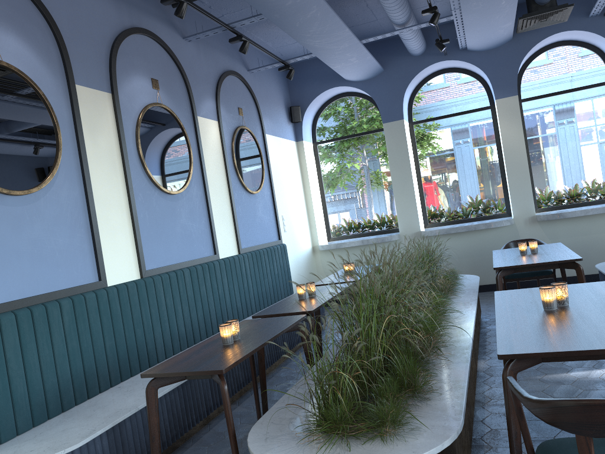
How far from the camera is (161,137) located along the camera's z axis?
4842 mm

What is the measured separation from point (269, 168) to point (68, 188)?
3664mm

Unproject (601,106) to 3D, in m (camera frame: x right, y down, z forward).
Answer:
(4.21, -1.70, 7.36)

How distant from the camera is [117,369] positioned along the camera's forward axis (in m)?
3.79

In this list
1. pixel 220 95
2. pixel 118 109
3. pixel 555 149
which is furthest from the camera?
pixel 555 149

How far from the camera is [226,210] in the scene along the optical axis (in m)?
5.85

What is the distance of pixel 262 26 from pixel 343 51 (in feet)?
3.57

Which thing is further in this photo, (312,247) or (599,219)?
(312,247)

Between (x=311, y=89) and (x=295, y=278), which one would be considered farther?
(x=311, y=89)

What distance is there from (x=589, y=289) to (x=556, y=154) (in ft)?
16.9

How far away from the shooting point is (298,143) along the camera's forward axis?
8.39 meters

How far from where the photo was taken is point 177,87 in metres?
5.25

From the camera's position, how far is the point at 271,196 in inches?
280

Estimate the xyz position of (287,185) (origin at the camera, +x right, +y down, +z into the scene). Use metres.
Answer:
(-0.22, -0.61, 7.73)

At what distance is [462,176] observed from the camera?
8.05 metres

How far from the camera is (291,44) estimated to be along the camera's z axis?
24.2ft

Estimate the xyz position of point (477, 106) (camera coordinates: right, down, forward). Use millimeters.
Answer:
(2638, -1816, 7916)

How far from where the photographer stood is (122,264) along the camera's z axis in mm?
4108

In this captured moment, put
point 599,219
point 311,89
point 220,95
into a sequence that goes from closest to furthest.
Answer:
point 220,95, point 599,219, point 311,89

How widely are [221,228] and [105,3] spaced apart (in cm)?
241

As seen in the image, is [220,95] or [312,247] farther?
[312,247]

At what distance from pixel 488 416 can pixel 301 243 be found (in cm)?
484

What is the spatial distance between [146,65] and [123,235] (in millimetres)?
1663
